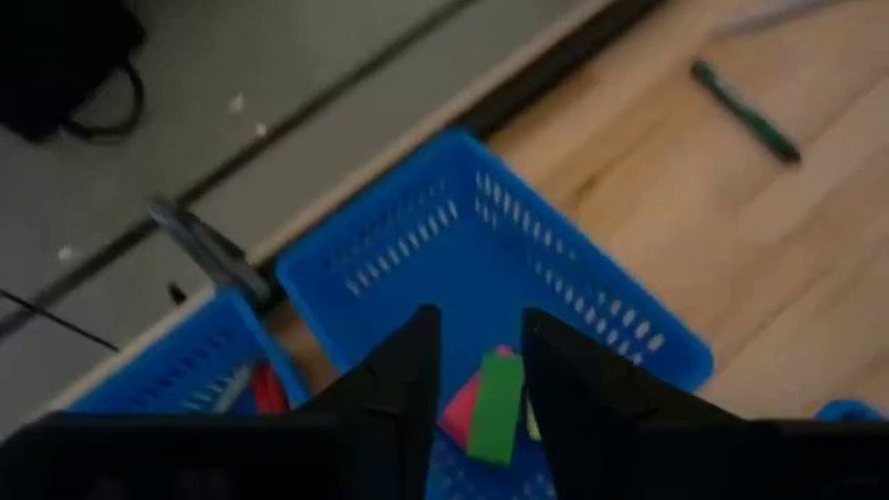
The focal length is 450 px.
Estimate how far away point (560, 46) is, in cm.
28.8
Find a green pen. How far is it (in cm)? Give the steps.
Pixel: (748, 113)
Opposite edges: (693, 63), (797, 161)
Span in the image = √((797 − 693)² + (161 − 63)²) = 143 px
Real span ≈ 8.6 cm
Distance from the camera = focal length × real span ÷ span in the image = 450 × 8.6 ÷ 143 = 27.1 cm
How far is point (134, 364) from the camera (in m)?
0.20
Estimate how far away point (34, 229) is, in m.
1.46
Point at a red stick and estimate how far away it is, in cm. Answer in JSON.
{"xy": [264, 392], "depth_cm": 22.8}
